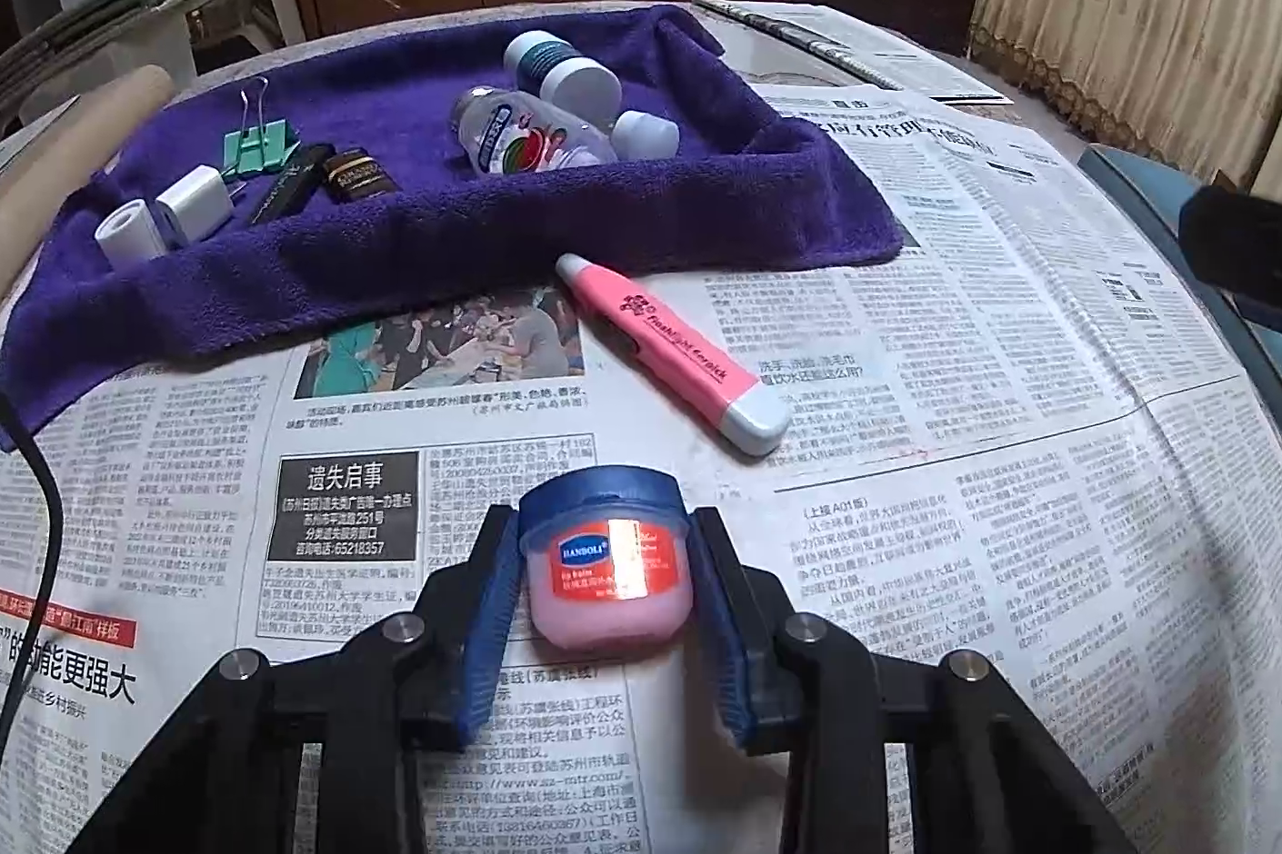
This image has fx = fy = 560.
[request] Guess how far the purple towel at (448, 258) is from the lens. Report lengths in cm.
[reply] 16.4 cm
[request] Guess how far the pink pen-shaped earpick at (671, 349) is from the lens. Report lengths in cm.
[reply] 14.9 cm
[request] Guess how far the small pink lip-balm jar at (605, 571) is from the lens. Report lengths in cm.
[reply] 10.4 cm
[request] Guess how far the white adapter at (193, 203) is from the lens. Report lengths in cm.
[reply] 18.5 cm
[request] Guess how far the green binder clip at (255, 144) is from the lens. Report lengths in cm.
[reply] 22.9 cm
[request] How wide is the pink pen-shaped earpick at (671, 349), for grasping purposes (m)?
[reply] 0.018 m
